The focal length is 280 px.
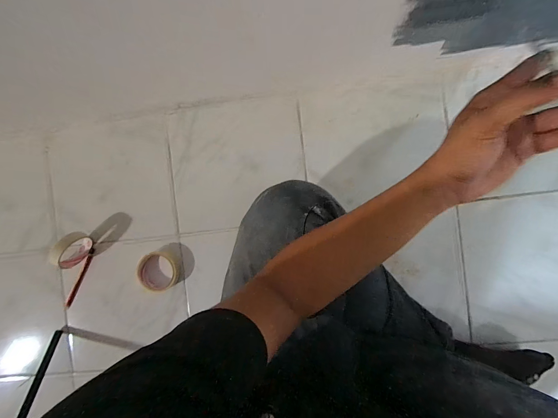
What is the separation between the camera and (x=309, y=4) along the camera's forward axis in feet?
1.722

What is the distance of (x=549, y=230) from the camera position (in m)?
0.566

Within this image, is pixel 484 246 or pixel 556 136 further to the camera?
pixel 484 246

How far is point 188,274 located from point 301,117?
17.00 inches

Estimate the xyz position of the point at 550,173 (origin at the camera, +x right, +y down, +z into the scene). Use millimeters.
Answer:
(555, -73, 571)

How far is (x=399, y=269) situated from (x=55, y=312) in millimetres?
1011

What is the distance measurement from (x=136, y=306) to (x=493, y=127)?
709mm

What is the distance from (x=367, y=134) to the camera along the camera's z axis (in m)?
0.608

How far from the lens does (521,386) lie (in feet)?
1.469

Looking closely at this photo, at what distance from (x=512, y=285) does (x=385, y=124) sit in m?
0.425

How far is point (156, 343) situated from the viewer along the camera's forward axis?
0.246m

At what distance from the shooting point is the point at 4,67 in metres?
0.611

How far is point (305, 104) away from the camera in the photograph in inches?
23.66

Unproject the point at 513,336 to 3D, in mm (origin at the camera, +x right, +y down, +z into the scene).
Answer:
(483, 263, 574)

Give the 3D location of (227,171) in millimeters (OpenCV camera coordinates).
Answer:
(-116, -83, 626)

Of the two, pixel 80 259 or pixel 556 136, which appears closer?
pixel 556 136

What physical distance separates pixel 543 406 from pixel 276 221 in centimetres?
47.6

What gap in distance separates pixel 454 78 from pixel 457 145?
406mm

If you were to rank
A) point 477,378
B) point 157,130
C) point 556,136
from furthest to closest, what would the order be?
point 157,130, point 477,378, point 556,136

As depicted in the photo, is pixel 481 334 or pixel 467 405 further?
pixel 481 334

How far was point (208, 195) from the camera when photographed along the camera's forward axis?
2.074 feet

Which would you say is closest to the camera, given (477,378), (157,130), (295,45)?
(477,378)

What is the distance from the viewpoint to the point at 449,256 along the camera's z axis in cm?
58.8
